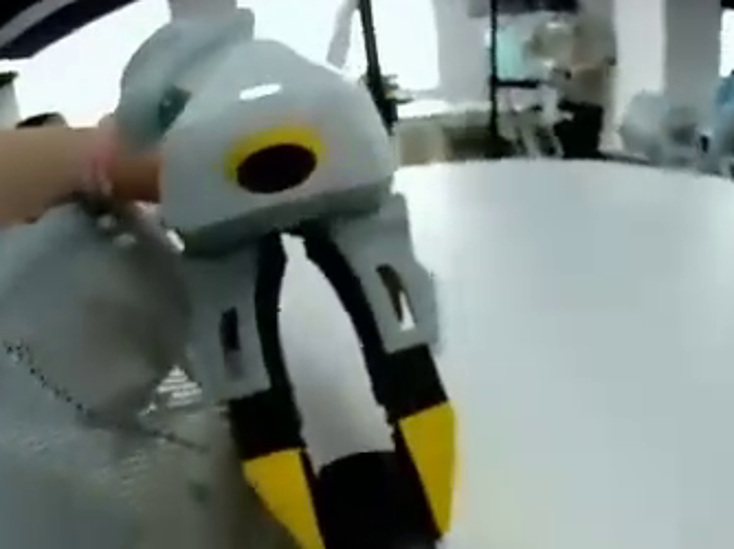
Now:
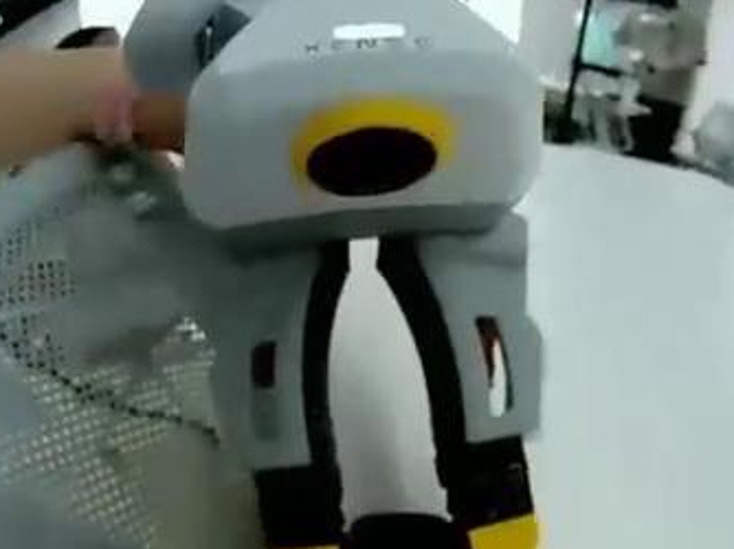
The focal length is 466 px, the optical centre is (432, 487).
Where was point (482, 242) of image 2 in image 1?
[374, 216]
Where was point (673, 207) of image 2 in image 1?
[595, 194]
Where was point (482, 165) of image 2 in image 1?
[351, 158]
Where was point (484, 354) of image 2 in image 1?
[390, 295]
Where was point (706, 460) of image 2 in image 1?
[637, 384]
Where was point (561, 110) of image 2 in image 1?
[487, 131]
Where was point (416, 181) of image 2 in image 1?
[308, 176]
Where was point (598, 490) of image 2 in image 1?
[537, 420]
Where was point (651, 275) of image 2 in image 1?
[573, 252]
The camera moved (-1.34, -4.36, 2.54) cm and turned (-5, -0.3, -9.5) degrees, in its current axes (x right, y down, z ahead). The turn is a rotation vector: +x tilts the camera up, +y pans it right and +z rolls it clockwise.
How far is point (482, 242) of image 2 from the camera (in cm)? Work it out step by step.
Same point in image 1: (374, 216)
Lens distortion: too large to triangulate
Estimated depth ≈ 11.0 cm
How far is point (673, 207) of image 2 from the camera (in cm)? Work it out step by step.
Same point in image 1: (595, 194)
Lens distortion: too large to triangulate
Estimated depth ≈ 43.4 cm
